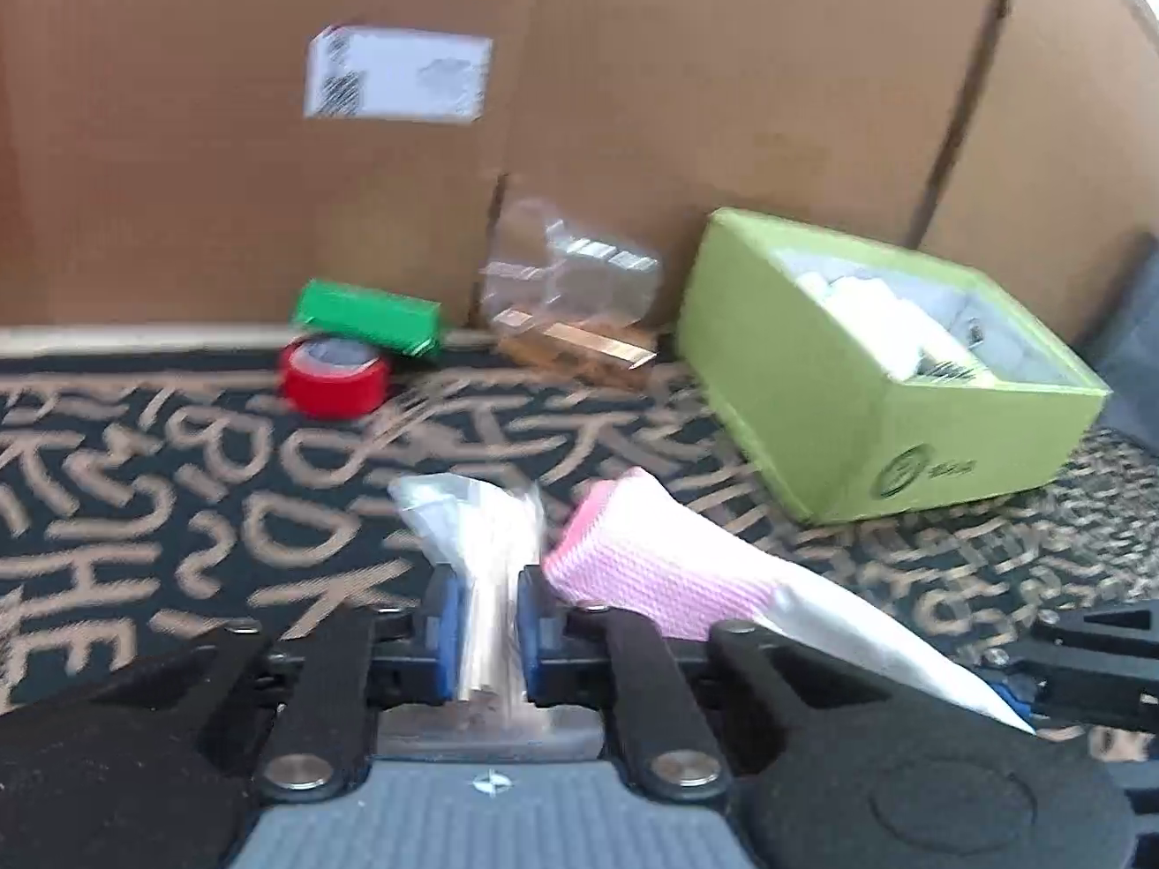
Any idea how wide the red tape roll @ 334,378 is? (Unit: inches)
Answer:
1.9 in
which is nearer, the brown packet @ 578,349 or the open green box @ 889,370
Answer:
the open green box
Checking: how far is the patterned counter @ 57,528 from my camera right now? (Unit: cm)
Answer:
19.5 cm
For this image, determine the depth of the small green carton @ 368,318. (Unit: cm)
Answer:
27.9 cm
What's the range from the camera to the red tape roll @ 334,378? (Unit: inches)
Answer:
10.6 in
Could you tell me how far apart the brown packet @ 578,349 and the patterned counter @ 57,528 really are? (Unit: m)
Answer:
0.255 m
